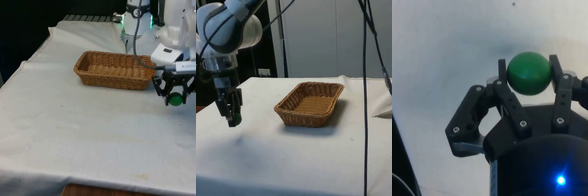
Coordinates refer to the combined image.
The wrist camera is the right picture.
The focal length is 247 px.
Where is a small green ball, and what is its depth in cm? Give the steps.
Position in the image: (528, 72)
Edges: (529, 52), (529, 95)
Apparent size = 95 - 52 = 43 px
Actual size ≈ 3.5 cm
Distance = focal length · actual size / apparent size = 247 · 3.5 / 43 = 20.1 cm
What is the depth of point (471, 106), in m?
0.167
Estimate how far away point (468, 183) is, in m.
0.550
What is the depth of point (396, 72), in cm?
34.5
